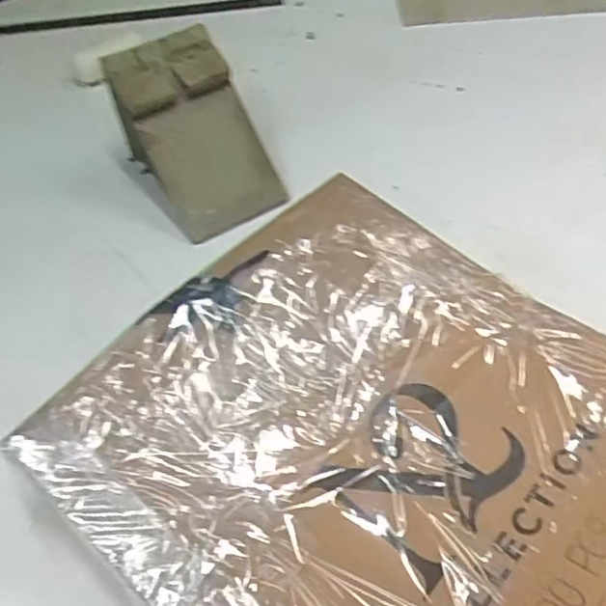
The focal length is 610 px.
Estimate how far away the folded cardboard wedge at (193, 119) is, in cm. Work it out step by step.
Endpoints: (147, 41), (234, 227)
Real span: about 20.4 cm
Apparent span = sqrt((234 - 147)^2 + (227 - 41)^2) = 205 px
Distance from the camera = focal length * real span / apparent span = 610 * 20.4 / 205 = 60.7 cm
